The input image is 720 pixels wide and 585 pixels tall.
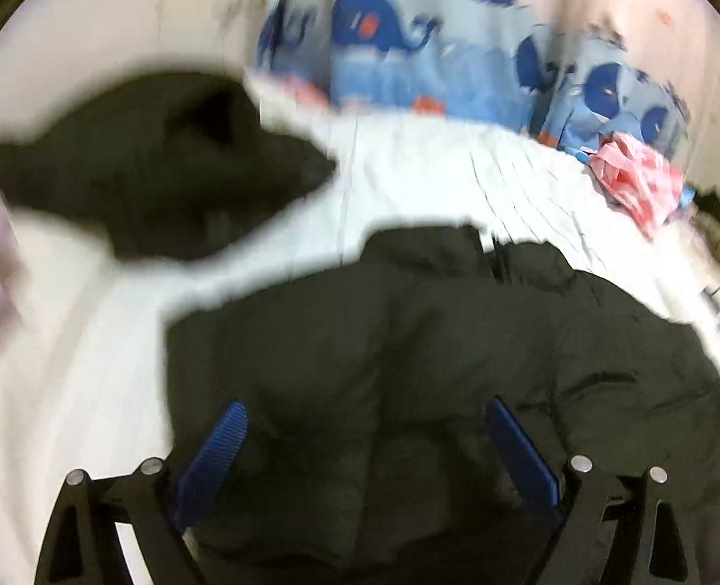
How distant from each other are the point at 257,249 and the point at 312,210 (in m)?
0.107

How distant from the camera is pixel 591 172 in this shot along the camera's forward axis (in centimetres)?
63.2

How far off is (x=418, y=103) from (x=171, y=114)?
2.267 ft

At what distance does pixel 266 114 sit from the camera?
1.988 feet

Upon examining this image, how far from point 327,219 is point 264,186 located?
3.74 inches

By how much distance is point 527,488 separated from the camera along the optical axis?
0.068 m

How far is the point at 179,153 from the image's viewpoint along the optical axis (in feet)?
0.836

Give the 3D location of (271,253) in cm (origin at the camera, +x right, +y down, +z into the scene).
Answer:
(-10.0, -4.5, 33.9)

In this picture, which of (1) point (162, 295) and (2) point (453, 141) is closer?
(1) point (162, 295)

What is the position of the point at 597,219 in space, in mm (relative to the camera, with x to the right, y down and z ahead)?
(496, -165, 499)

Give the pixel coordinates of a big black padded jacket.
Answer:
(415, 332)

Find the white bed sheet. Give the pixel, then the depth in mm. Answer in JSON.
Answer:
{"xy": [415, 181], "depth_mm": 485}

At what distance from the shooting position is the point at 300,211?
407 millimetres

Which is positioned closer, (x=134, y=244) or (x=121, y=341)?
(x=121, y=341)

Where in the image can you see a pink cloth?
(637, 176)

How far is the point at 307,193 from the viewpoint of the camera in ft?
1.362

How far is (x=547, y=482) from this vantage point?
2.29 inches

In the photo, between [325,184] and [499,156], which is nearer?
[325,184]

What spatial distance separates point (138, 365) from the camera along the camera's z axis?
196mm

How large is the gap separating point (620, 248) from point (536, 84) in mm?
659
